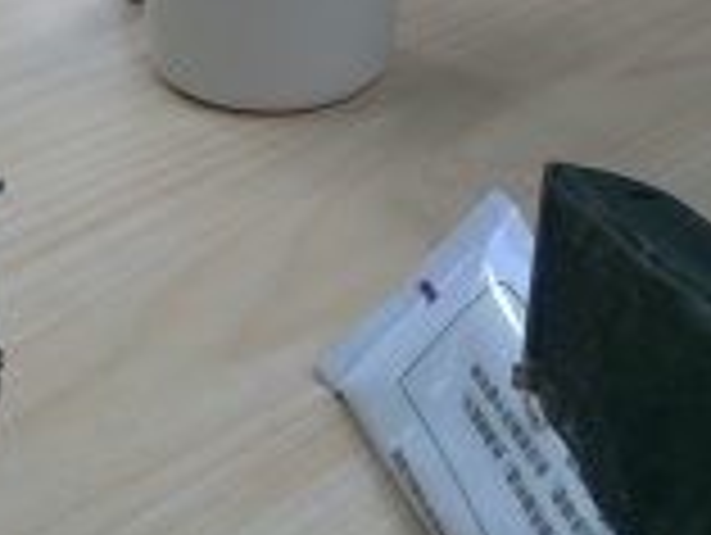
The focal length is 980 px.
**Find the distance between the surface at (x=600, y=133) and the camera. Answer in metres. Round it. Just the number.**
0.26

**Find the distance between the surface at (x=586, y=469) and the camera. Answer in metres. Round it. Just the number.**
0.10

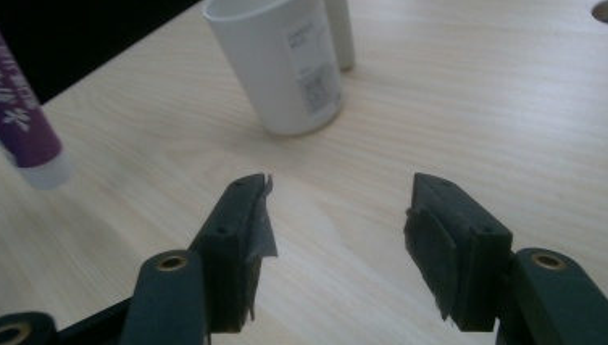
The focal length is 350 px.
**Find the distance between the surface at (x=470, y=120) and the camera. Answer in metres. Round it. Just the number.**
0.23

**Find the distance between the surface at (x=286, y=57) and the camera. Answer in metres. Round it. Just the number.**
0.22

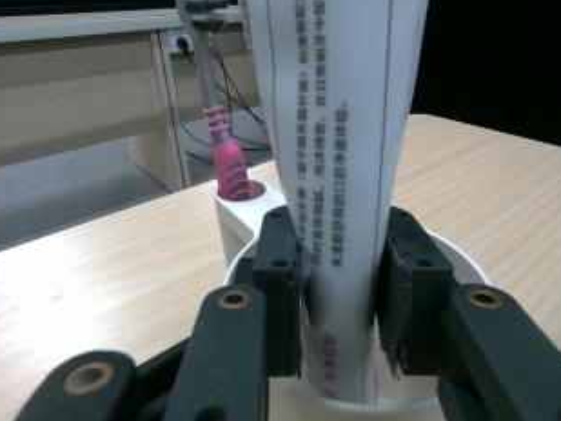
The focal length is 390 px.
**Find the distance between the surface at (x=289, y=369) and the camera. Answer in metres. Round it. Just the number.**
0.08

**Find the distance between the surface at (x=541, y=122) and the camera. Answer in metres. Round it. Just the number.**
0.75

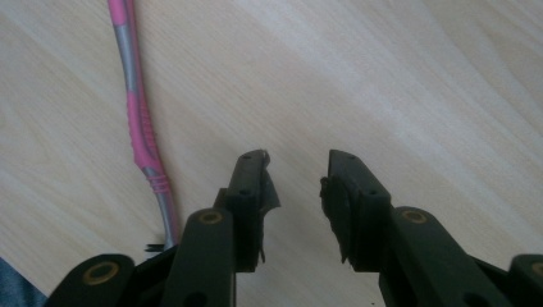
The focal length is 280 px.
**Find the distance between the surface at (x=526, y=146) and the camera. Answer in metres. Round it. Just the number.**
0.13

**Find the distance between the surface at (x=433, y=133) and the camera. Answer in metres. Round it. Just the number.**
0.13

